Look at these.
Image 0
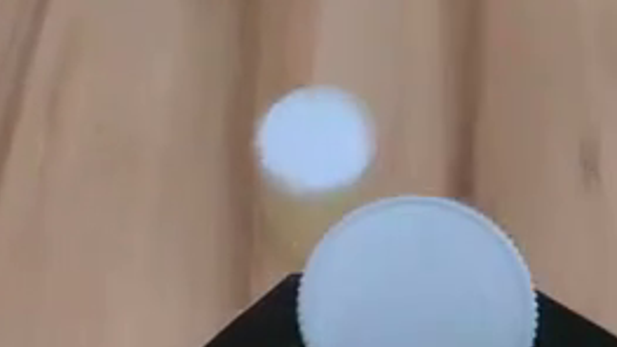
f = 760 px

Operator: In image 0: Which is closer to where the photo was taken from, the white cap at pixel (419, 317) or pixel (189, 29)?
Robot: the white cap at pixel (419, 317)
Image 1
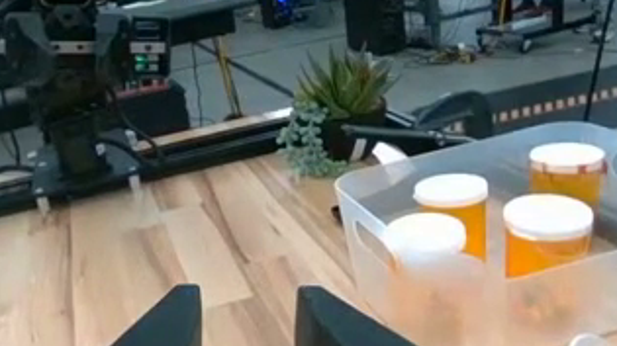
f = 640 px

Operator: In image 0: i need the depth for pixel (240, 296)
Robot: 222 mm
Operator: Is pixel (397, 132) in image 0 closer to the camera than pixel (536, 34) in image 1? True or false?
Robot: true
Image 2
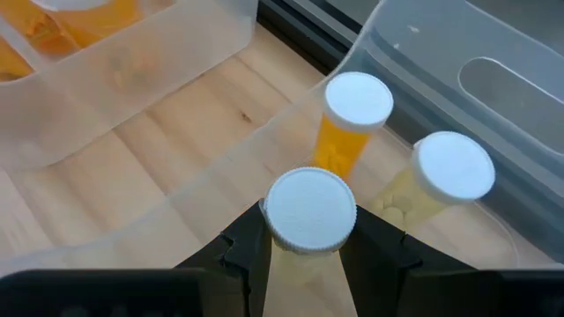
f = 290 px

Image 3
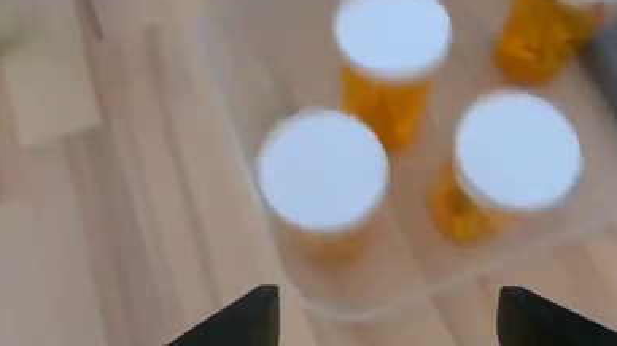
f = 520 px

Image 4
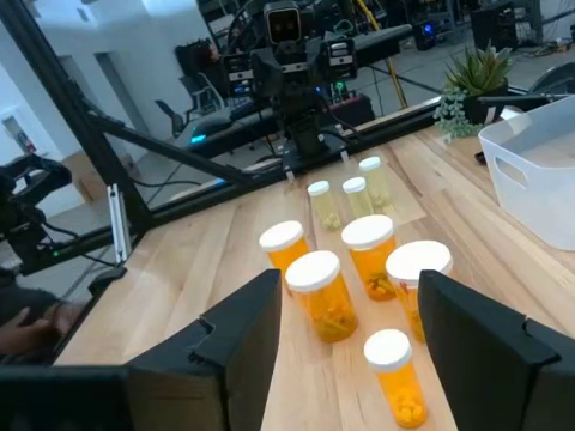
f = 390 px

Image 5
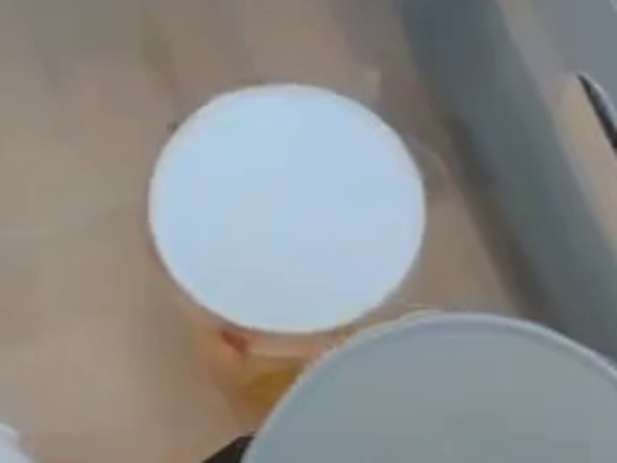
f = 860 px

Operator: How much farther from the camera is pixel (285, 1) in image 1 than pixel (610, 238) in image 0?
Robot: 4823 mm
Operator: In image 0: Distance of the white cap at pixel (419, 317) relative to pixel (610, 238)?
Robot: 168 mm
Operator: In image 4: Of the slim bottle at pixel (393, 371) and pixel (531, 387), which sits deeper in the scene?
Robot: the slim bottle at pixel (393, 371)
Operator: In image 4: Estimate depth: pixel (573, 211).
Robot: 281 mm
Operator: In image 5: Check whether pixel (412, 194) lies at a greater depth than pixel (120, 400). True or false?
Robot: false
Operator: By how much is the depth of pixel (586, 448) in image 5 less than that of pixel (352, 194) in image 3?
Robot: 101 mm
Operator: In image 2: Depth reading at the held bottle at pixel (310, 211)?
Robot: 84 mm
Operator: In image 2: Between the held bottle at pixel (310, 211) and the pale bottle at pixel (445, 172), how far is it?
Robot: 45 mm
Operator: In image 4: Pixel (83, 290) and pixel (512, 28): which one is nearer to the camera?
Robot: pixel (83, 290)
